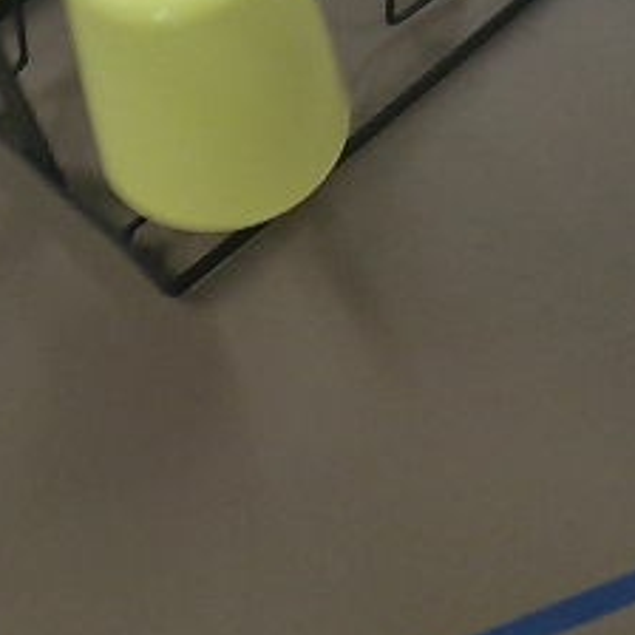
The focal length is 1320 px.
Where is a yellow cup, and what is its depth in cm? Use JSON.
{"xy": [205, 52], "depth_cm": 32.5}
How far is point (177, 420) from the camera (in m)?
0.462
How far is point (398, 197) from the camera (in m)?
0.475
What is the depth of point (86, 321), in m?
0.472
